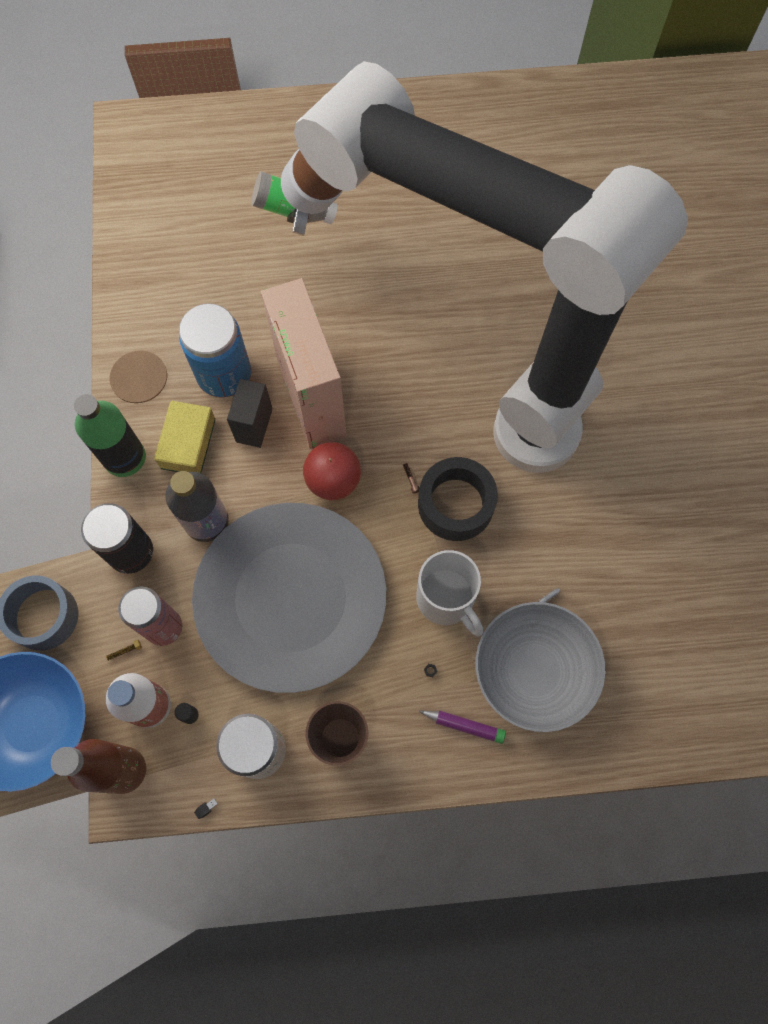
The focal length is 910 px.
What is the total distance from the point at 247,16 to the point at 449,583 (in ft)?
6.566

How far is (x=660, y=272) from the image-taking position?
1435mm

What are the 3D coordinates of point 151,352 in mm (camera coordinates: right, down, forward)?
(-355, -244, 1393)

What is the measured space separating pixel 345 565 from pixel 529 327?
47.1cm

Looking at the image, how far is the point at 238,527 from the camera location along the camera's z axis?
1286 mm

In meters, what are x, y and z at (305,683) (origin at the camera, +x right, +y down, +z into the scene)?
(-0.105, 0.229, 1.218)

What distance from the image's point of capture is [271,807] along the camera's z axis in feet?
3.894

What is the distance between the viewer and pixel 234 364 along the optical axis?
4.236 ft

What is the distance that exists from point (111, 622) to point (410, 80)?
3.362ft

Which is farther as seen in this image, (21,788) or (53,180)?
(53,180)

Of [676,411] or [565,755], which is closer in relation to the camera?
[565,755]

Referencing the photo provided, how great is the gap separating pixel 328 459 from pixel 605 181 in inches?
21.01

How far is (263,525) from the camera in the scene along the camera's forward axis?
4.237 feet

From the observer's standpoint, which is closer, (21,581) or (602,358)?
(21,581)

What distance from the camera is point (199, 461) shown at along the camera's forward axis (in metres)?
1.309

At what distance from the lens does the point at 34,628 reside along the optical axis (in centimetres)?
126.0

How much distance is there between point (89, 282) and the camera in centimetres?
227.5
